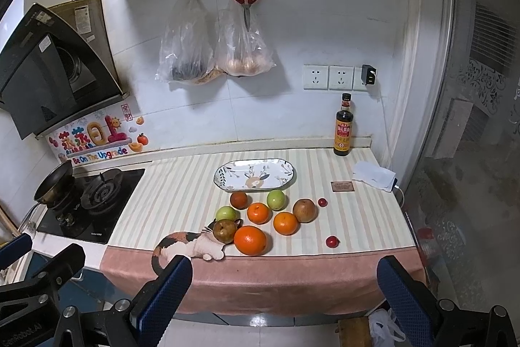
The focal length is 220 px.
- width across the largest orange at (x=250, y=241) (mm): 83
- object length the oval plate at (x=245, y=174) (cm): 28
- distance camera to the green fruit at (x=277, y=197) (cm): 63
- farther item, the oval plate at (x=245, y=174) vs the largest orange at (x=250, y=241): oval plate
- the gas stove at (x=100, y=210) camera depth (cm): 66
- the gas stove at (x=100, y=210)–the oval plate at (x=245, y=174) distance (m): 0.62
